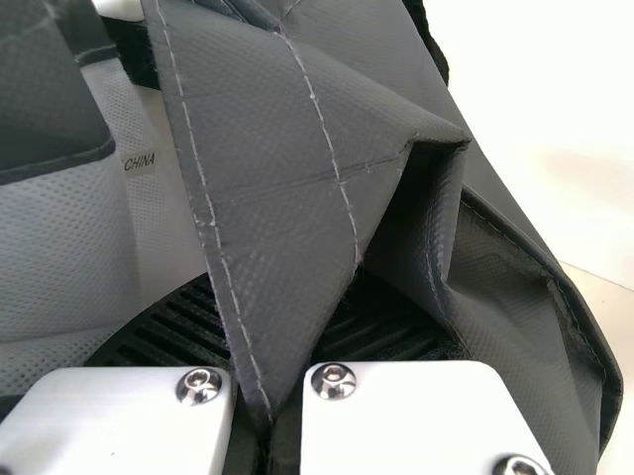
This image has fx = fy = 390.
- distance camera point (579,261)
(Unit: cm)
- 30.8 cm
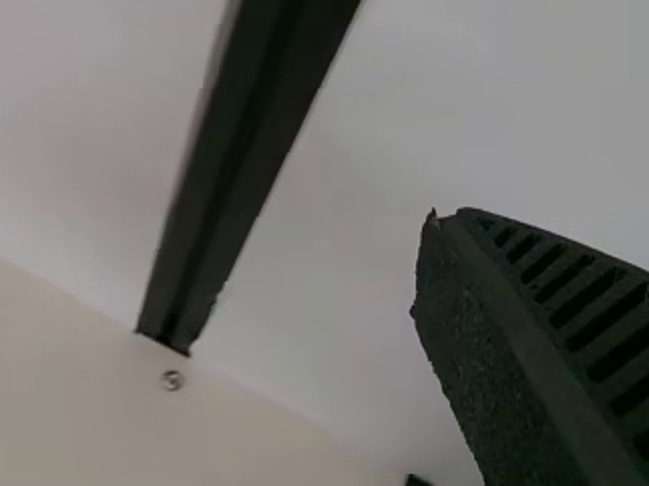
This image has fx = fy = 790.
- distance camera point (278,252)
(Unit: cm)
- 38.8 cm
